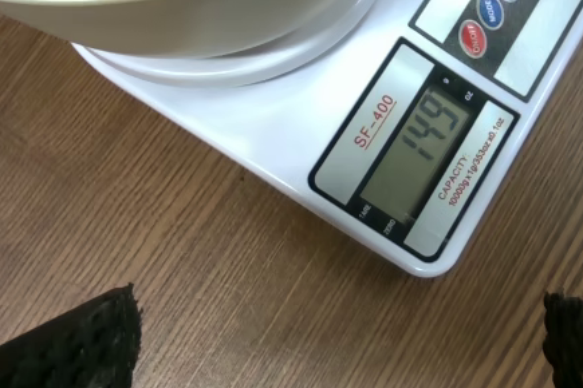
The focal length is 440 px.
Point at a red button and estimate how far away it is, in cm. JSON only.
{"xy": [472, 35], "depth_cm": 17.1}
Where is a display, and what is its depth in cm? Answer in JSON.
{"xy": [429, 131], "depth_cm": 16.4}
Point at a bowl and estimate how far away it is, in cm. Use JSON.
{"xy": [212, 14], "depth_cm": 9.5}
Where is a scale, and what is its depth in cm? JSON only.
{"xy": [382, 126], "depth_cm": 16.2}
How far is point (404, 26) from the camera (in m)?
0.168
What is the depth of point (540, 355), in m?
0.167
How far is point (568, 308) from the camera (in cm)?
9.1
